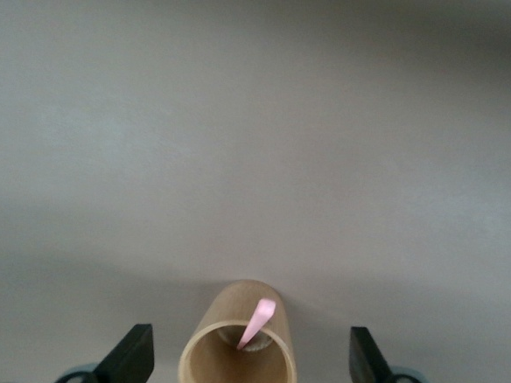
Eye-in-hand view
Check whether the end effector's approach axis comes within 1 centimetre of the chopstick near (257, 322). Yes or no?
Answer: no
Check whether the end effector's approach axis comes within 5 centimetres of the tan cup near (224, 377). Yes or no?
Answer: no
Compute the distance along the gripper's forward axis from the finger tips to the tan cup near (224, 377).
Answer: It's 11.3 centimetres.
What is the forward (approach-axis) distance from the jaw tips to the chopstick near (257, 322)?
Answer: 6.1 centimetres ahead.
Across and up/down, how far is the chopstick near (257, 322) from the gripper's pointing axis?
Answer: Move 0.2 centimetres to the left and 2.2 centimetres down.
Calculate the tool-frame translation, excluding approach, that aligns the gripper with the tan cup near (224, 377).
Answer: The alignment correction needed for the tan cup near (224, 377) in the tool frame is 3.3 centimetres to the left and 9.5 centimetres down.
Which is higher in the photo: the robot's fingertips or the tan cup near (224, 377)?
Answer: In the photo, the robot's fingertips appear higher than the tan cup near (224, 377).
